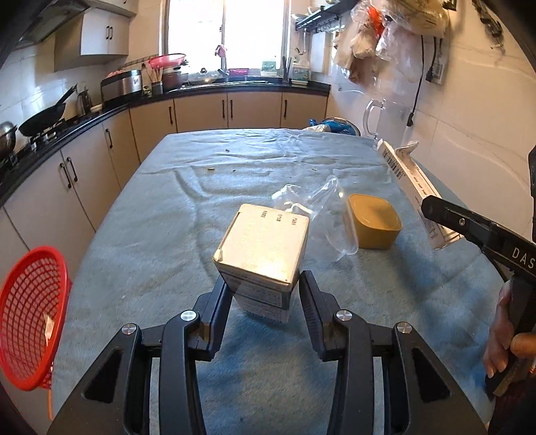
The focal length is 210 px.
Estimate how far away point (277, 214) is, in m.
0.093
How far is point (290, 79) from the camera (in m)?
1.474
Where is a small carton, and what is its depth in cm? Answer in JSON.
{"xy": [257, 257], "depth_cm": 8.1}
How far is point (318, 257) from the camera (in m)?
0.194
